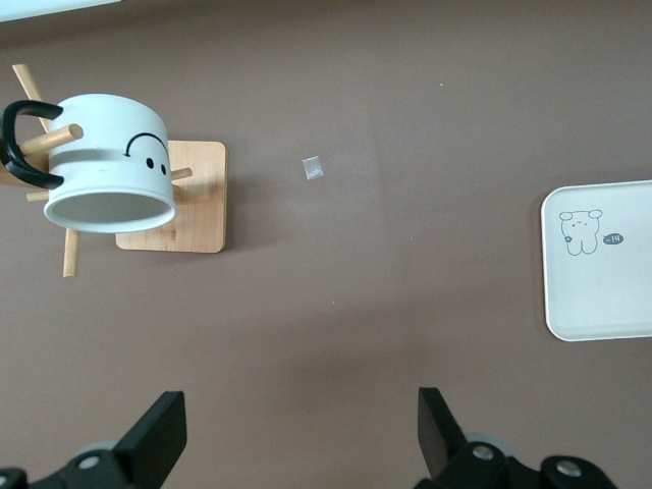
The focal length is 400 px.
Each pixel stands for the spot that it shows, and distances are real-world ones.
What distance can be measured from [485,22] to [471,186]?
22.9 cm

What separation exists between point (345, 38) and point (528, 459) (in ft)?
2.183

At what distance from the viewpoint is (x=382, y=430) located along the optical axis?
1.913 feet

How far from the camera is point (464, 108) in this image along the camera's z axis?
556 millimetres

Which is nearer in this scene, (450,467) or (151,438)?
(450,467)

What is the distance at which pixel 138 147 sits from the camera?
0.306m

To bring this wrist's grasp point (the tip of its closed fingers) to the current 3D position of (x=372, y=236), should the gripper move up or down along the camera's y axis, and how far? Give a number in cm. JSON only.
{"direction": "up", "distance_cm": 8.0}

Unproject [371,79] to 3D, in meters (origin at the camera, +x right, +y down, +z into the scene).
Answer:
(0.060, -0.240, 0.559)

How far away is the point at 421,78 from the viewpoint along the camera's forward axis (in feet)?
1.824

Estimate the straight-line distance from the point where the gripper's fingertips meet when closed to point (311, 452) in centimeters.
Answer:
49.1

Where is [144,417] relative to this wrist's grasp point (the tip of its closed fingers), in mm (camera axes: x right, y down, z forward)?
(-50, -7, -37)

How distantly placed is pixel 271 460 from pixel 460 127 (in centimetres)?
56.5

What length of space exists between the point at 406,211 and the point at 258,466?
443 millimetres

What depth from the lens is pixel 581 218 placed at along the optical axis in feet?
1.819

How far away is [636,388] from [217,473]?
0.630 m

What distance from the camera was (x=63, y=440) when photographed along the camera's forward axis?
606mm

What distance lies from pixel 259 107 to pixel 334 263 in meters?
0.250

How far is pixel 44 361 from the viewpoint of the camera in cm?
60.1

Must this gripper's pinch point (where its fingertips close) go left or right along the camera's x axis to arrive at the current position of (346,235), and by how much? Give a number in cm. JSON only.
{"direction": "right", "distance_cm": 3.6}

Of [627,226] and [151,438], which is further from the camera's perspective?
[627,226]

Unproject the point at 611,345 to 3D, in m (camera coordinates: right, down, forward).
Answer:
(0.407, 0.140, 0.563)

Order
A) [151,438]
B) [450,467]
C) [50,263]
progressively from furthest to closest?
[50,263] → [151,438] → [450,467]

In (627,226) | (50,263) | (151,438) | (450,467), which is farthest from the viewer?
(50,263)

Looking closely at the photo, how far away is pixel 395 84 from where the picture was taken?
21.96 inches

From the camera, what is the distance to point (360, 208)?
1.867ft

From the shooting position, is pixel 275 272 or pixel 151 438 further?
pixel 275 272

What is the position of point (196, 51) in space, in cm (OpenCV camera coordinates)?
(-19.3, -28.6, 56.8)
